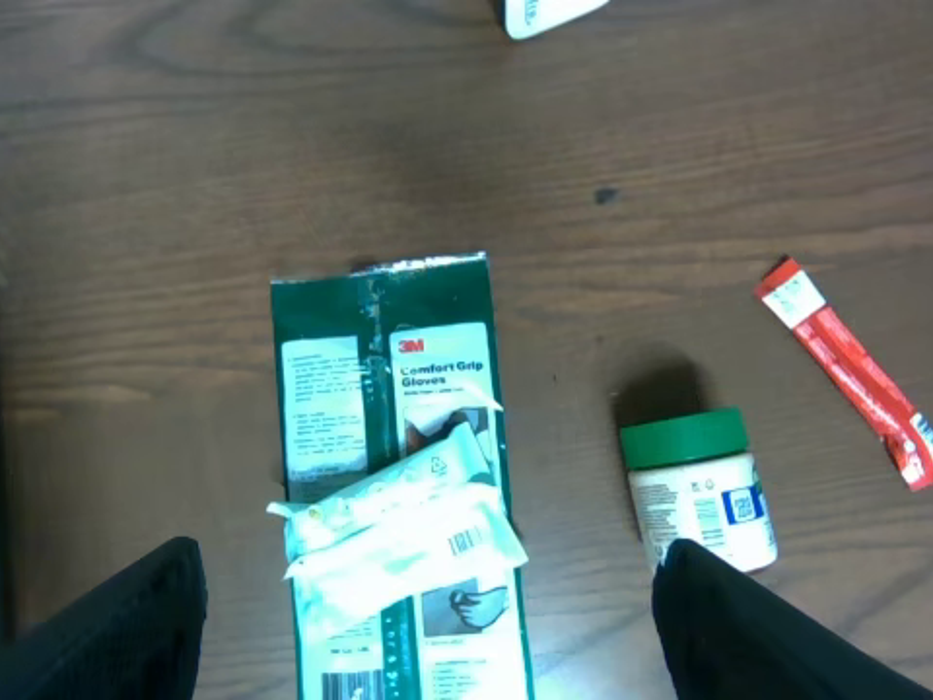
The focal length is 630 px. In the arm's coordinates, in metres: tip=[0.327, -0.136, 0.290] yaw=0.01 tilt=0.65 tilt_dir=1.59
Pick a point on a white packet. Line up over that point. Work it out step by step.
White packet: pixel (403, 524)
Spot straight below the gripper: (426, 502)
Offset right in the picture ≈ -0.013 m
Offset up in the picture ≈ -0.011 m
Picture right, in the arm's axes = (cos(yaw), sin(yaw)) = (cos(0.01), sin(0.01)) = (1.000, 0.010)
Picture up, in the arm's axes = (-sin(yaw), cos(yaw)) = (-0.010, 1.000)
Move = offset right · picture right + offset up · picture up = -0.013 · (1.000, 0.010) + (-0.011) · (-0.010, 1.000) = (-0.013, -0.011) m
Goal = tip + move = (0.327, -0.136) + (-0.013, -0.011) = (0.314, -0.147) m
Length of the move = √((-0.013)² + (-0.011)²) = 0.017 m
Lined up before the move (within 0.02 m)? 0.017 < 0.02, so yes
